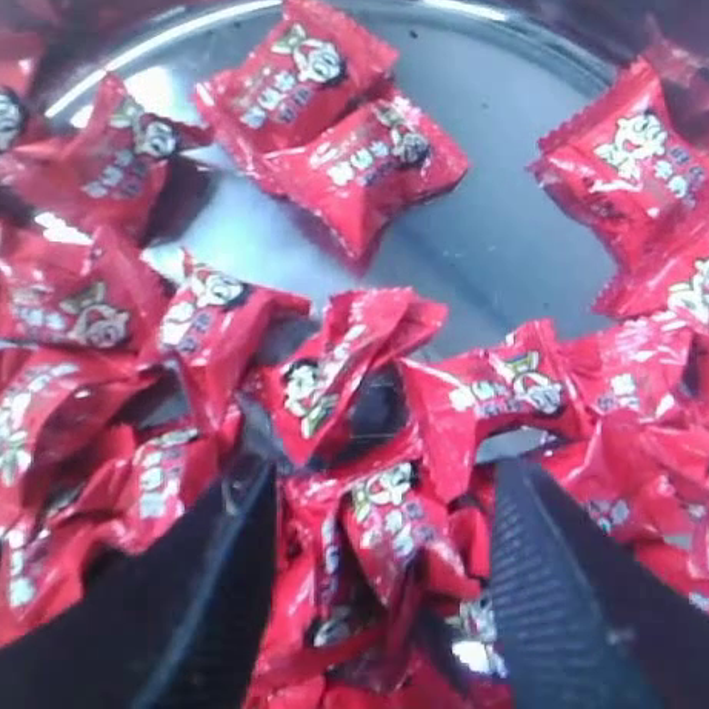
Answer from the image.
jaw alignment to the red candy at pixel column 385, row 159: Left by 0 in and up by 2 in
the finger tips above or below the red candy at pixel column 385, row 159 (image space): Below
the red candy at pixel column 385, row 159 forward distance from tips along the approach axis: 2 in
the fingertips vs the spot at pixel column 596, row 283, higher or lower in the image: Lower
